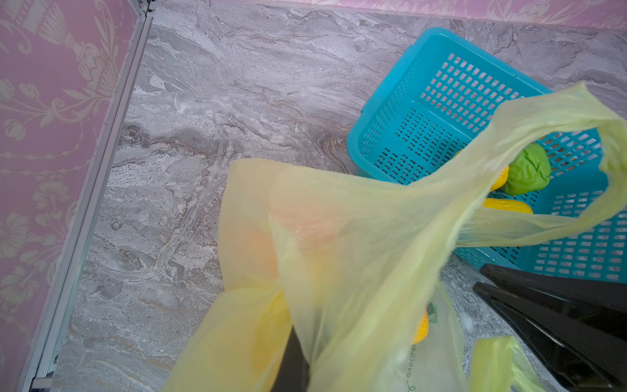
Input: depth of point <375, 128>
Reply in plain English.
Output: Measured from the camera, point <375, 128> is 0.320 m away.
Input: What's the depth of point <155, 239> in this frame? Reply in plain English.
Output: Relative to the camera, point <155, 239> sits at a depth of 0.310 m.
Input: depth of point <322, 13>
Reply in plain English.
Output: The estimated depth of point <322, 13> from the camera is 0.467 m.
Input: What's the z-distance of point <305, 141> from the camera? Reply in plain English.
Output: From where the picture was taken, point <305, 141> is about 0.375 m away.
